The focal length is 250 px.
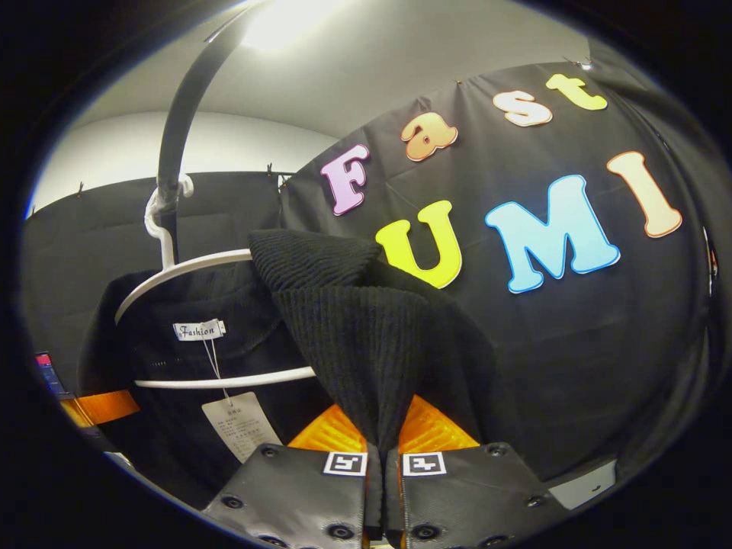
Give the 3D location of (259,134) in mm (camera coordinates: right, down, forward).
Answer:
(-1125, -1629, 1952)

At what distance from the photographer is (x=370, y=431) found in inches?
3.12

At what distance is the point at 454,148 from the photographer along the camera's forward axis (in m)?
0.714

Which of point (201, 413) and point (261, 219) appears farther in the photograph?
point (261, 219)

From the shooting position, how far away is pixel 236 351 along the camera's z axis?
0.156m

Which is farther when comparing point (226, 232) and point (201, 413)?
point (226, 232)

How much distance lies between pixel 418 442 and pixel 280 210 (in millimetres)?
1401

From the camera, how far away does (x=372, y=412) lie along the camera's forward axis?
0.284 ft

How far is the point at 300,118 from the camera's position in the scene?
2.048 meters

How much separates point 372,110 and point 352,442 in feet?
9.075

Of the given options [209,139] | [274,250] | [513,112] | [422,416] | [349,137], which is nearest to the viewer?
[422,416]

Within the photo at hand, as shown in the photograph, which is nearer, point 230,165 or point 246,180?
point 246,180

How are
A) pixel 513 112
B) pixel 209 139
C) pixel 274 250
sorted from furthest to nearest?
pixel 209 139 > pixel 513 112 > pixel 274 250

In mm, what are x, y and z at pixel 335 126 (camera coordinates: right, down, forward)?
(-371, -1877, 2252)

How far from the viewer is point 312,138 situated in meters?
2.319

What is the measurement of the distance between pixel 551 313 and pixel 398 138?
2.992 feet

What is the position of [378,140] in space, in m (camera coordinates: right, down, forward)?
(0.043, -0.661, 0.918)

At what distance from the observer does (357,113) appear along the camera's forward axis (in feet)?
6.725

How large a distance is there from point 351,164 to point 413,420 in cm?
112.5

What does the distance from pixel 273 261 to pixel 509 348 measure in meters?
0.711

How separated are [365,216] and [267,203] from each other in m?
0.667

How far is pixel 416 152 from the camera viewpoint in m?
0.803

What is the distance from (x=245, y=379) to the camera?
0.467 feet
